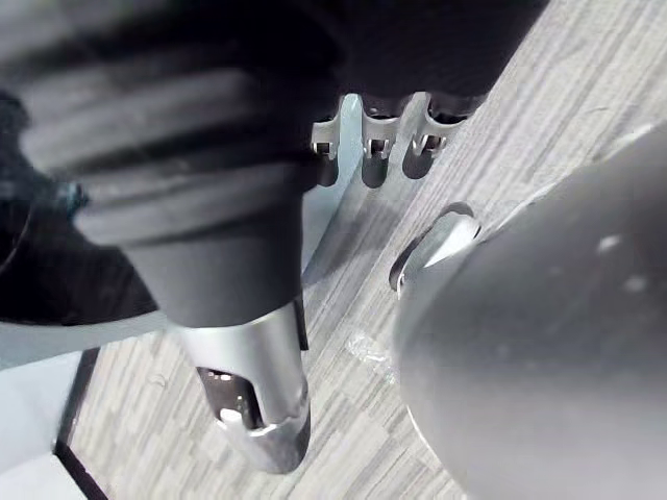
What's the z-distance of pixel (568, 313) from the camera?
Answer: Estimated at 87 mm.
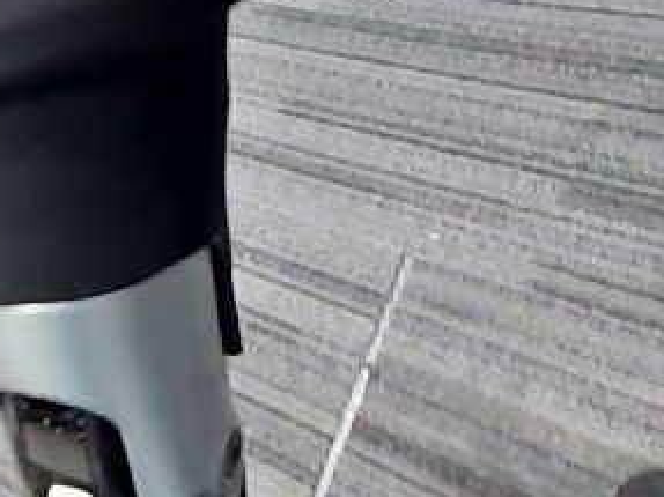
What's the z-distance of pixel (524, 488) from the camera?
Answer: Estimated at 446 mm.
